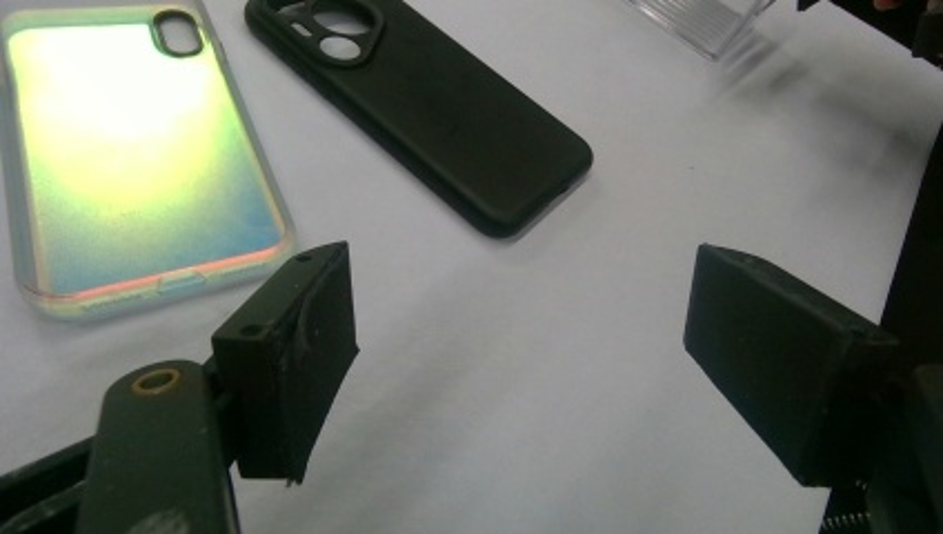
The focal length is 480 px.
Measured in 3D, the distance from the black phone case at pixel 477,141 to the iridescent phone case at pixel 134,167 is 5 inches.
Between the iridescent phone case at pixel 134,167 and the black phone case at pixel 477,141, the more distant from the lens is the black phone case.
